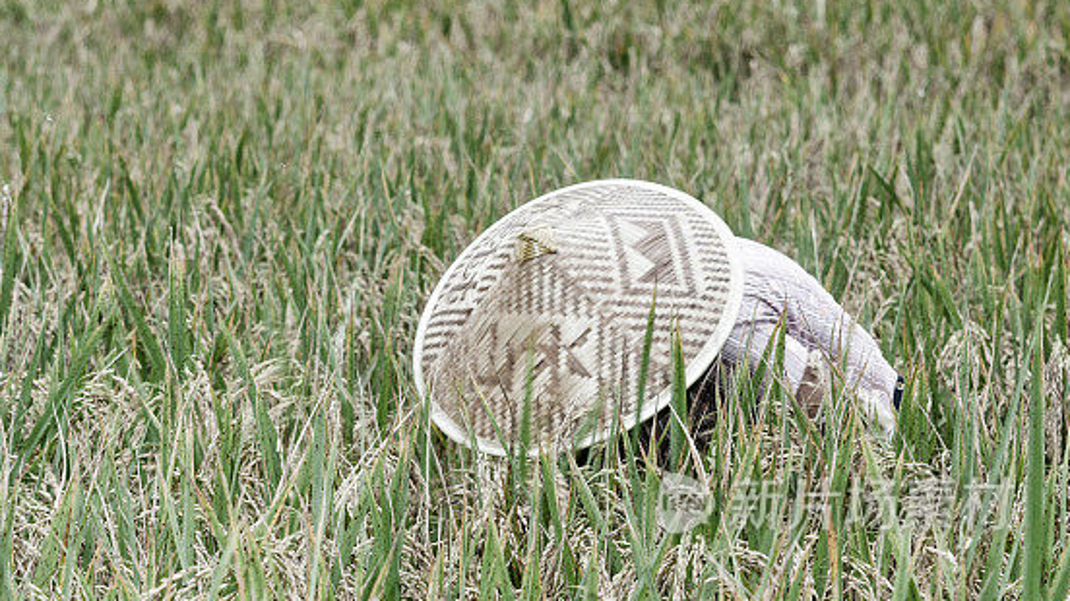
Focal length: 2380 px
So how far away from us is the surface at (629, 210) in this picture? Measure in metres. 3.38m
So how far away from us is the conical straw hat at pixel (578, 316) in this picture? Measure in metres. 3.27m
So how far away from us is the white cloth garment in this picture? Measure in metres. 3.32m
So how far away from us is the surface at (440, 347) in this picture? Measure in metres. 3.38m
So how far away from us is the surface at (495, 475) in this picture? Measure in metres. 3.00m
